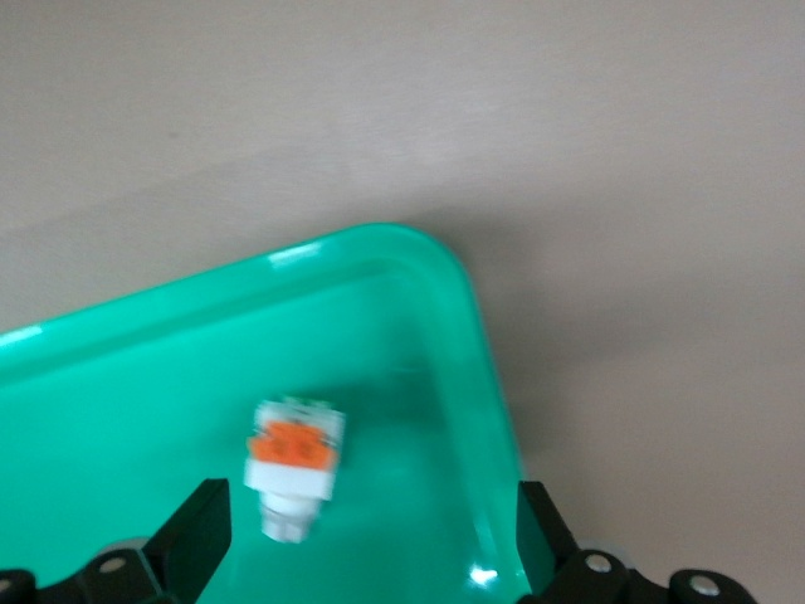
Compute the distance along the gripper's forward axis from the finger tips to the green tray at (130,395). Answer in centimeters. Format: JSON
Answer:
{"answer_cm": 7.1}
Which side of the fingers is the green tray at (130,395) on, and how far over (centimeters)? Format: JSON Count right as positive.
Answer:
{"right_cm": -12.3}
